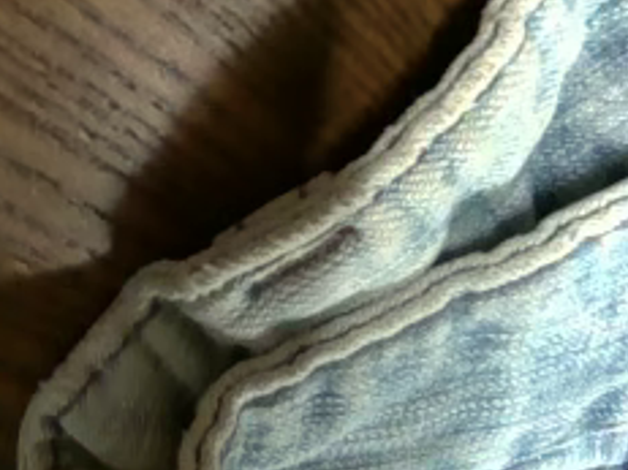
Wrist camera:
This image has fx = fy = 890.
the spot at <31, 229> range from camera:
72 mm
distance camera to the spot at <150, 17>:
67 mm
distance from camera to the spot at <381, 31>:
81 mm
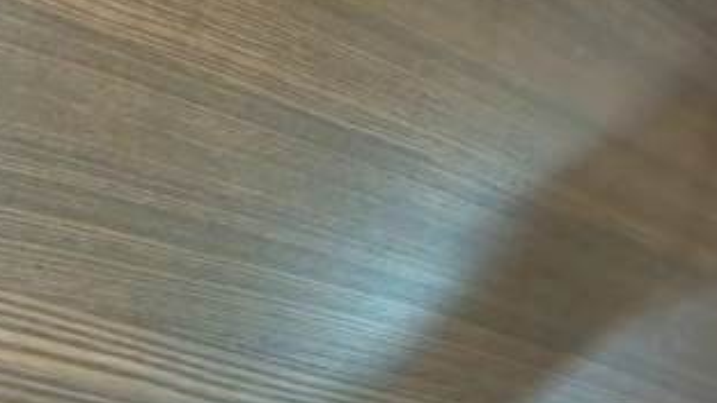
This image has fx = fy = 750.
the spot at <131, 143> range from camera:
316 mm
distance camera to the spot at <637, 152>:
494 mm
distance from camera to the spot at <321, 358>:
373 mm
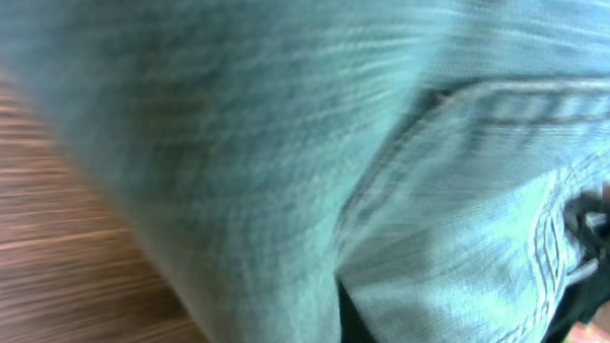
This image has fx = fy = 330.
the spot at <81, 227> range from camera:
64 mm
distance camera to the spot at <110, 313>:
77 mm
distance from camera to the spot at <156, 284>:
80 mm
